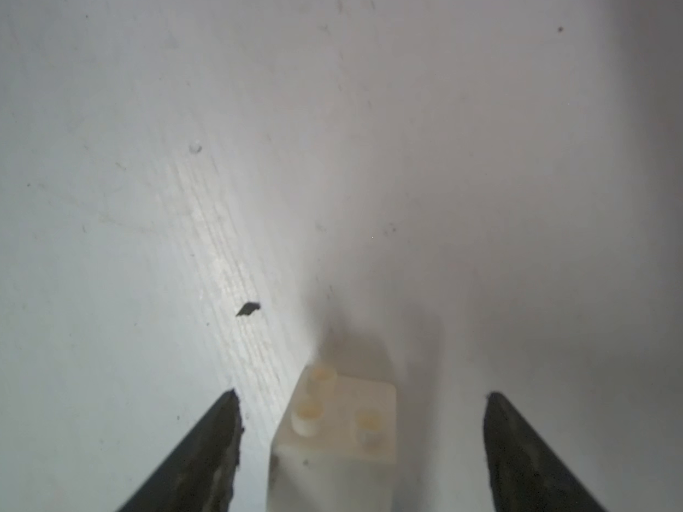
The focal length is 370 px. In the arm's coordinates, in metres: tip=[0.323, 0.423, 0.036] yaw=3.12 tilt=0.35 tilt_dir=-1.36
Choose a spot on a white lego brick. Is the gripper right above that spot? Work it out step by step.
White lego brick: pixel (324, 441)
Going straight down, the gripper lands at: (355, 414)
Gap right in the picture ≈ -0.006 m
Gap up in the picture ≈ 0.002 m
Picture right, in the arm's axes = (cos(yaw), sin(yaw)) = (cos(3.12), sin(3.12)) = (-1.000, 0.022)
Picture up, in the arm's axes = (-sin(yaw), cos(yaw)) = (-0.022, -1.000)
Move = gap right × picture right + gap up × picture up = -0.006 × (-1.000, 0.022) + 0.002 × (-0.022, -1.000) = (0.006, -0.002) m
Target = tip + move = (0.323, 0.423) + (0.006, -0.002) = (0.329, 0.421) m
Length of the move = √(0.006² + (-0.002)²) = 0.006 m
Lined up (within 0.02 m)? 0.006 < 0.02, so yes
